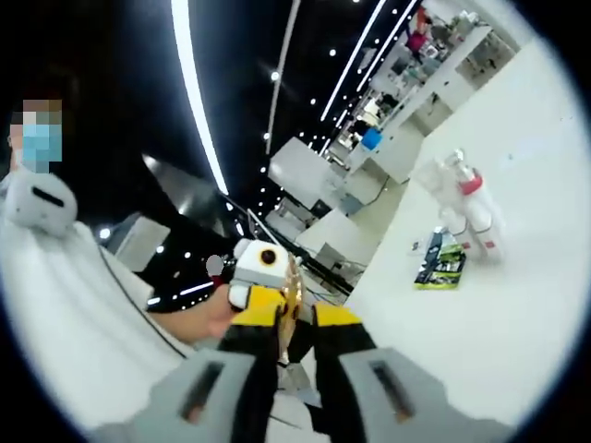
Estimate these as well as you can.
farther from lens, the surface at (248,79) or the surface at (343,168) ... the surface at (343,168)
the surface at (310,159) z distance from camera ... 4.70 m
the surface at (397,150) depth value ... 2.33 m
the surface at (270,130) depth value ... 3.81 m
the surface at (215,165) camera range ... 2.74 m
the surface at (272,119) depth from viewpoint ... 3.54 m
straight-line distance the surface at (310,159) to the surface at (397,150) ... 2.65 m
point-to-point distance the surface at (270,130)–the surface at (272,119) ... 0.32 m
